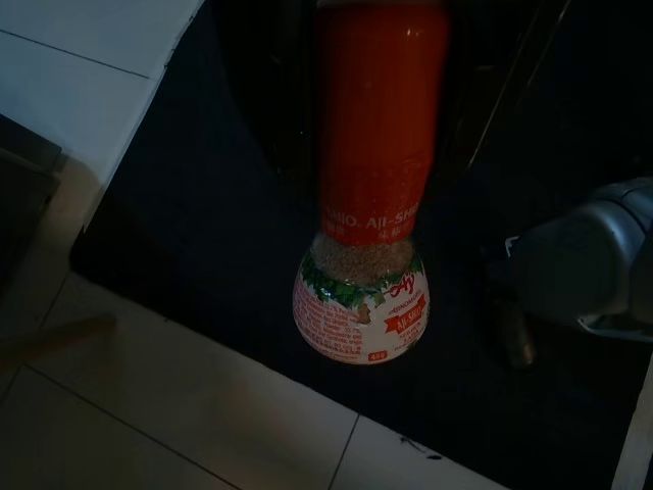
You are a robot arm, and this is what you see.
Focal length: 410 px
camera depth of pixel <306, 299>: 110mm.
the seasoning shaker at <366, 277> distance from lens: 97mm.
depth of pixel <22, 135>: 762mm.
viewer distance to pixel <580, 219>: 295mm.
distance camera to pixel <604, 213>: 274mm.
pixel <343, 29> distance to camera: 62mm.
